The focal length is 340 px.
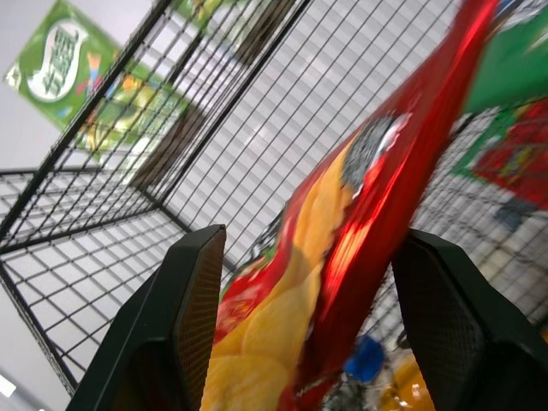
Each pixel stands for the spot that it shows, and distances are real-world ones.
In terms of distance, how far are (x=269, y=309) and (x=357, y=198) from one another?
37 millimetres

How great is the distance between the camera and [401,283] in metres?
0.095

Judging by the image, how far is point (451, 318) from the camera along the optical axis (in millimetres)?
69

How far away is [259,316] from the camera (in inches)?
3.57

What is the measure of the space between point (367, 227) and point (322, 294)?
1.9 centimetres

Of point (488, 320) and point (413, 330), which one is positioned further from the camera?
point (413, 330)

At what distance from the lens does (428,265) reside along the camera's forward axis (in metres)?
0.078

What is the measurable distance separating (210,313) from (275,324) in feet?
0.054

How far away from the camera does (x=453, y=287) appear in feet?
0.227

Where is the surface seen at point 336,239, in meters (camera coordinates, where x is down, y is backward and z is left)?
(0.008, -0.083, -0.015)

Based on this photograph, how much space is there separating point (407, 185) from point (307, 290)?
1.33 inches

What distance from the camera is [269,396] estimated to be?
0.078 metres

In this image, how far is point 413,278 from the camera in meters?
0.085

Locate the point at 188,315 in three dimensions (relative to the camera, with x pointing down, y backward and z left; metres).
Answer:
(0.022, -0.068, 0.017)

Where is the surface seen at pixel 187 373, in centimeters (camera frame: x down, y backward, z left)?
(3.3, -6.7, 1.7)

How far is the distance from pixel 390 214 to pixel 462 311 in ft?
0.077

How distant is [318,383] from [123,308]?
47mm

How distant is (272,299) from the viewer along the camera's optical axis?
0.092 metres

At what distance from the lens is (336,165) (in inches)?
4.39
